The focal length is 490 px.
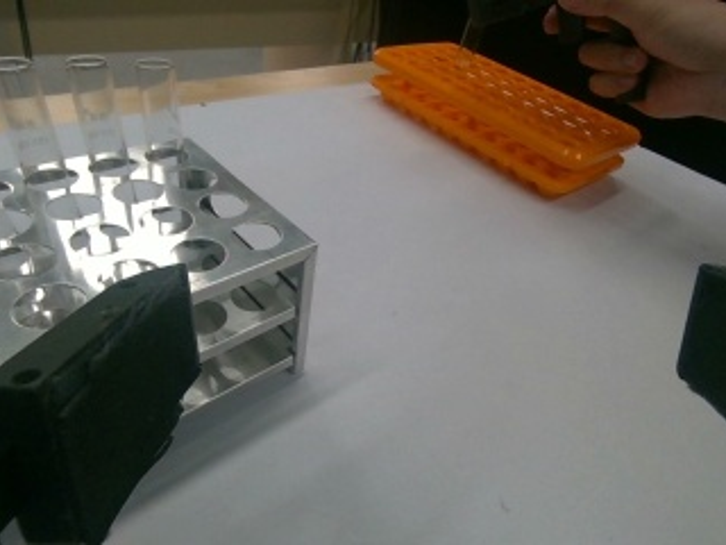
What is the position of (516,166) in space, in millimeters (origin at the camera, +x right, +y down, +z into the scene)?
(129, -89, 408)

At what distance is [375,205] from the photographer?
0.35m

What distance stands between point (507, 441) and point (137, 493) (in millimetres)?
151

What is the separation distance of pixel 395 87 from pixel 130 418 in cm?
47.8

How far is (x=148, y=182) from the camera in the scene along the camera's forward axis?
0.20 meters

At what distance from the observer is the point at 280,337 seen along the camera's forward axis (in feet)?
0.74

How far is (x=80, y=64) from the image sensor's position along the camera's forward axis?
18.5 cm

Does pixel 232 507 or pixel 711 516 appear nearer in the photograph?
pixel 232 507

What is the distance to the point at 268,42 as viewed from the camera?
1.69 m

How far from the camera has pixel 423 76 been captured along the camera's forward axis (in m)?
0.46

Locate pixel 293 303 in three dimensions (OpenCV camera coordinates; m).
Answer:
(-0.028, 0.013, 0.205)

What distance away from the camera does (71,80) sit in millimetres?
185

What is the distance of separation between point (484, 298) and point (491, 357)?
47 mm

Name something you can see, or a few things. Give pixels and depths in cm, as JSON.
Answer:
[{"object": "metal rack", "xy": [76, 262], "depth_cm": 16.2}, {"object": "orange rack", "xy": [507, 107], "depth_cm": 42.2}]

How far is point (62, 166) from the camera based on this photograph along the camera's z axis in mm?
195

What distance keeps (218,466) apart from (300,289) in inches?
2.94

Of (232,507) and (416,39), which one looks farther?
(416,39)
